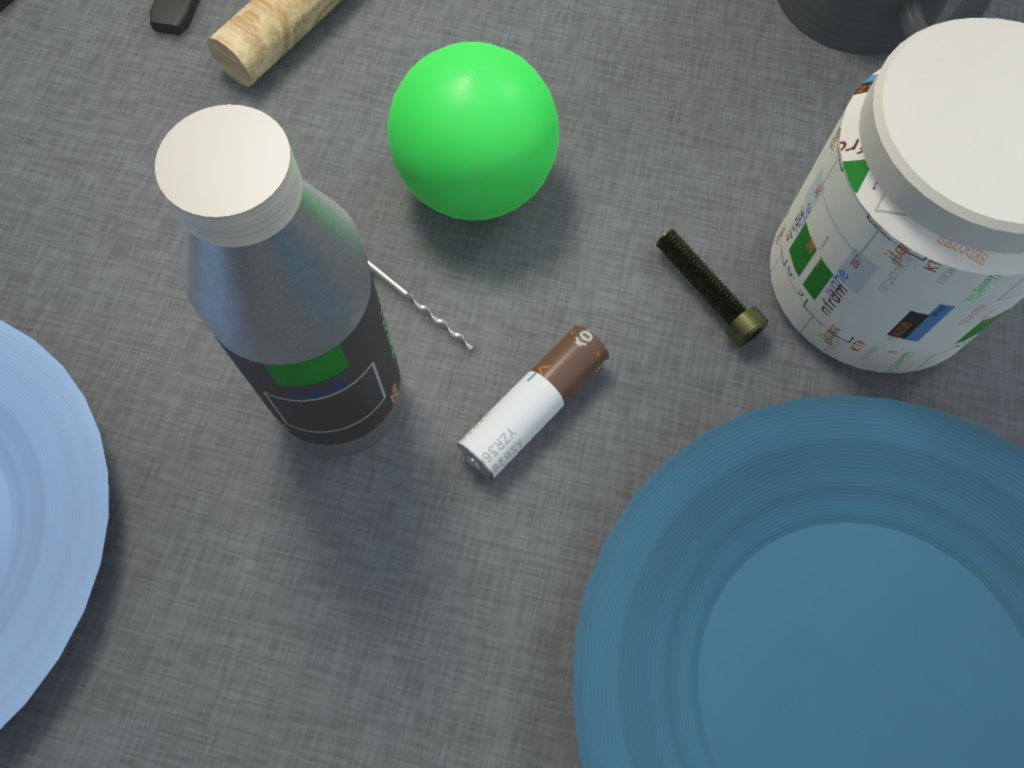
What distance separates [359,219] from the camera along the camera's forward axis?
36.3 cm

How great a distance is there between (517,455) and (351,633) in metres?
0.087

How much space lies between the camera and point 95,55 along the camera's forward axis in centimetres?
39.3

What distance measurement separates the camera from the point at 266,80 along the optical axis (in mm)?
389

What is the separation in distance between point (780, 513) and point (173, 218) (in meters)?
0.270

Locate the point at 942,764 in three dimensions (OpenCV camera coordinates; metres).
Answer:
(0.142, 0.125, 0.285)

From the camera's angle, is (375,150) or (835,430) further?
(375,150)

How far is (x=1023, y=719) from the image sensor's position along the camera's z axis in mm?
291

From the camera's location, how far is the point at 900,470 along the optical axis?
0.314 metres

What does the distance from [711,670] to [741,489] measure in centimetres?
6.3

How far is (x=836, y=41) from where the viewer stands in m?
0.394

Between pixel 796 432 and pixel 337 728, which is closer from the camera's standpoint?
pixel 337 728

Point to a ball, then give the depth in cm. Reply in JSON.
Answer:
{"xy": [473, 131], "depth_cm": 30.7}

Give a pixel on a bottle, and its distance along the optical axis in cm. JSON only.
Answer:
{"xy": [281, 280], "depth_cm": 21.5}

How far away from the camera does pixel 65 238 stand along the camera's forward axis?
35.9 centimetres

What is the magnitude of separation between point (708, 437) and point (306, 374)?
0.474ft

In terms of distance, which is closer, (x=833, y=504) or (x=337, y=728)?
(x=337, y=728)

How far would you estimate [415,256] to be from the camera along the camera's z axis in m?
0.357

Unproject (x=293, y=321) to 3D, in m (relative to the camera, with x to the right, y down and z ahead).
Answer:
(-0.057, -0.016, 0.225)
